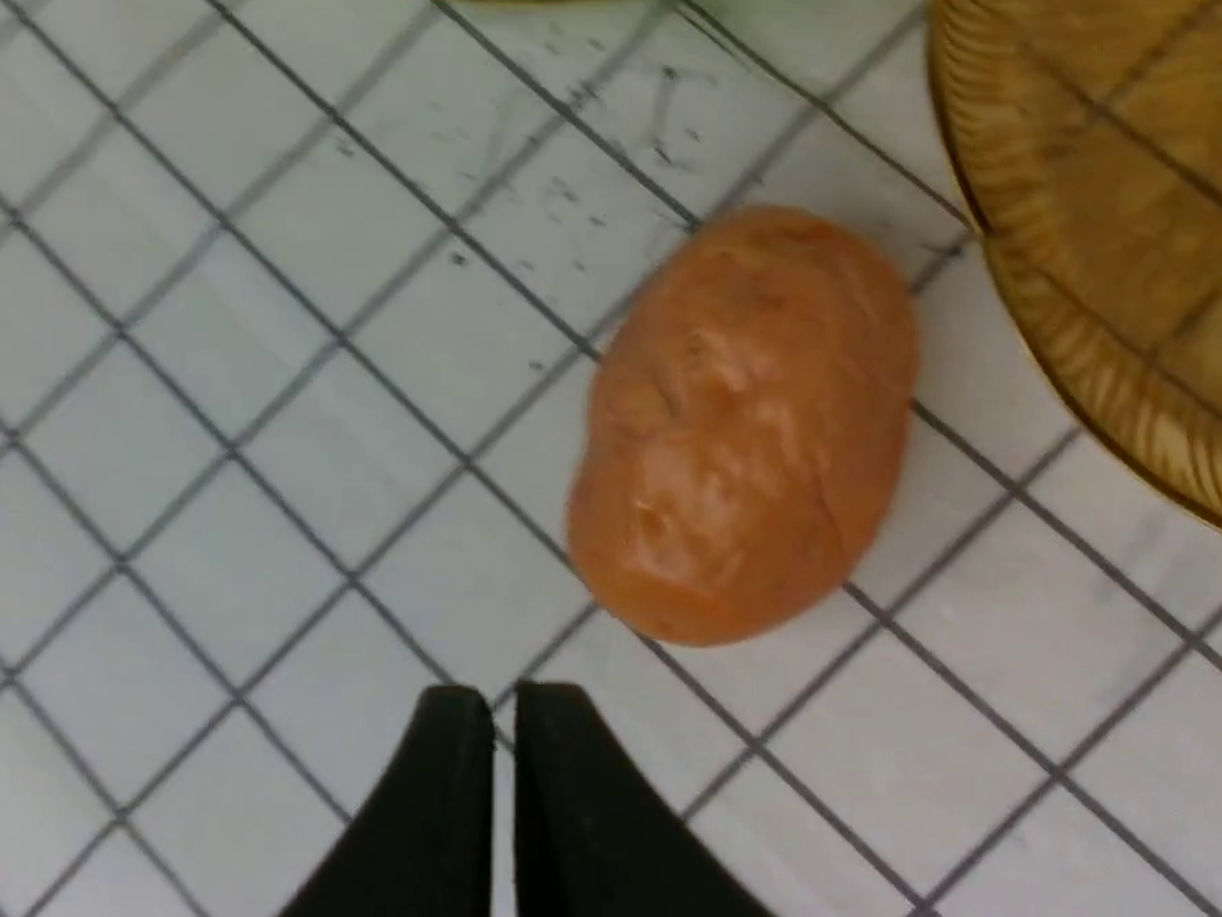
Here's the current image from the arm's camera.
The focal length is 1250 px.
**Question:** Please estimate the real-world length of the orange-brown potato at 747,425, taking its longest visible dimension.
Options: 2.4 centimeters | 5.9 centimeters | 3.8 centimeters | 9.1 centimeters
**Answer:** 9.1 centimeters

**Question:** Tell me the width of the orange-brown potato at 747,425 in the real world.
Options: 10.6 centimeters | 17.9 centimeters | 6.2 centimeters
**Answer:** 6.2 centimeters

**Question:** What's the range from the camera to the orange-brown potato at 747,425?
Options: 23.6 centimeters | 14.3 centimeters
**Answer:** 23.6 centimeters

